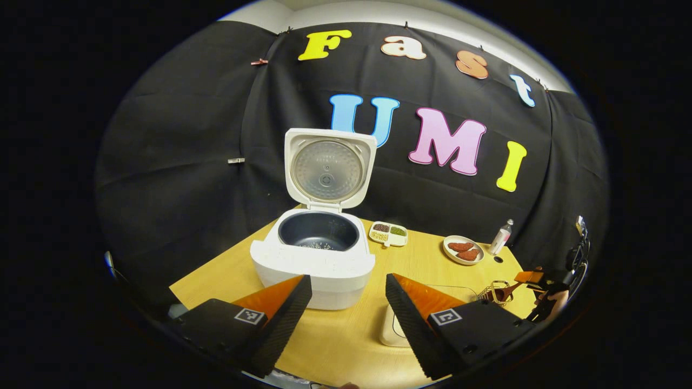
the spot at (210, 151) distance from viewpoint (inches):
25
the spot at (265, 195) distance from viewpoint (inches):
37
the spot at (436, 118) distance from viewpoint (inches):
24
